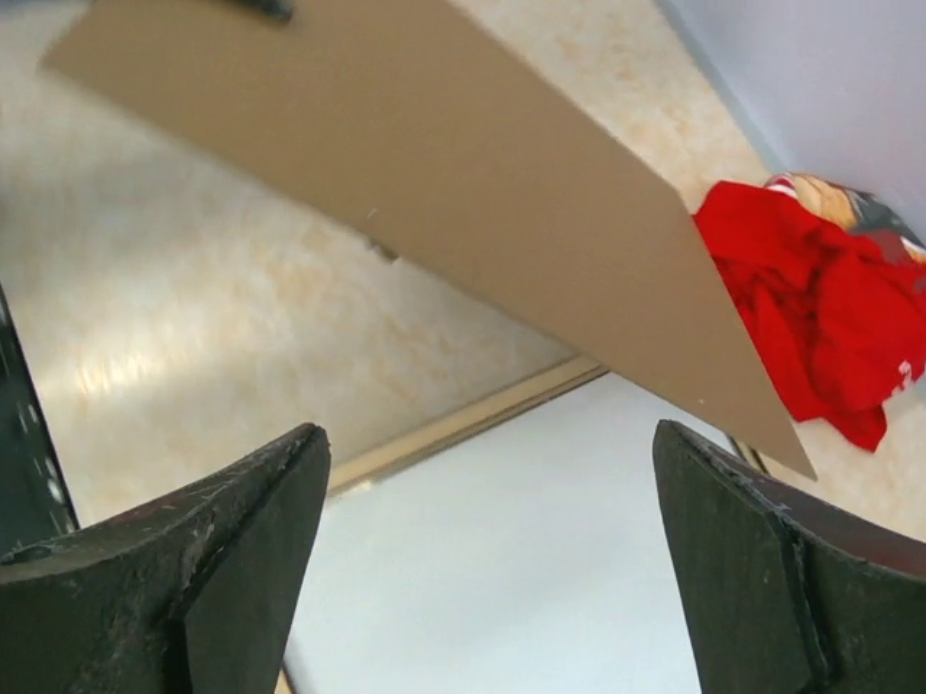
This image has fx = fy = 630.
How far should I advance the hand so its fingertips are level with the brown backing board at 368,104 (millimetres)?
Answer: 165 millimetres
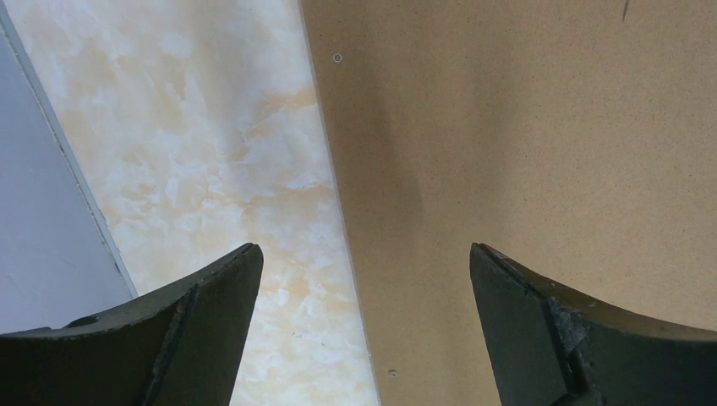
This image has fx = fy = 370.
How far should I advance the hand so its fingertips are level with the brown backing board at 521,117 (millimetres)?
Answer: 60 millimetres
